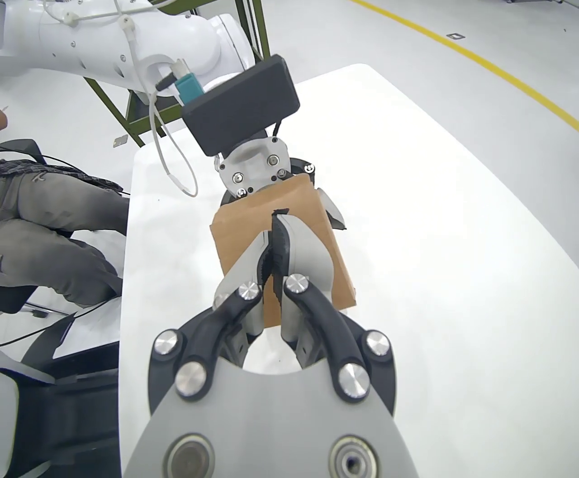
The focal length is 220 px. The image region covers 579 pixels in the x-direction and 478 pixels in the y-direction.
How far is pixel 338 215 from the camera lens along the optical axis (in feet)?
0.688

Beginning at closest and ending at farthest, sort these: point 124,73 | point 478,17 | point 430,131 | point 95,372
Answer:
point 124,73 → point 430,131 → point 95,372 → point 478,17

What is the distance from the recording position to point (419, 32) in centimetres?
174.0

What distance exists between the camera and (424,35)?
1.697m

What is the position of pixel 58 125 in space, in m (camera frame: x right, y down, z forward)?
(-2.259, -1.123, 2.144)

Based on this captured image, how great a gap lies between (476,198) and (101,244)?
1.573 metres

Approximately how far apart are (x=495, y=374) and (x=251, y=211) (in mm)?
296

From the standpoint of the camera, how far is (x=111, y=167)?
157.4 centimetres

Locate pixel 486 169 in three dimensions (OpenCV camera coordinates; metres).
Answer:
(0.314, -0.093, 0.295)

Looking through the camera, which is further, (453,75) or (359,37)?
(359,37)

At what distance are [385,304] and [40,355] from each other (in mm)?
889

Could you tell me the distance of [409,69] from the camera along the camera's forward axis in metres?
1.510

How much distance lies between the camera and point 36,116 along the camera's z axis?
2.385 m

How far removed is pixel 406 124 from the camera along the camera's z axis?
1.201 ft

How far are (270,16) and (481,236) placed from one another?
3510mm

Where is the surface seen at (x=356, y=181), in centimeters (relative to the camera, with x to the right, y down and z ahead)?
(12.7, -8.0, 33.9)

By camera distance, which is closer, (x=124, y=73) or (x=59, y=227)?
(x=124, y=73)

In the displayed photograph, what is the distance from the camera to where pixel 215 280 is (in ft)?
1.052

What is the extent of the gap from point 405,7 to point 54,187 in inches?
131.26

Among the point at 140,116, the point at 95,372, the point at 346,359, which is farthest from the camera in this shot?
the point at 140,116

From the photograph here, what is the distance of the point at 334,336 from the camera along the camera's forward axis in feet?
0.221

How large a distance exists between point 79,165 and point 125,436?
2.119 metres

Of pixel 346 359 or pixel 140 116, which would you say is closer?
pixel 346 359
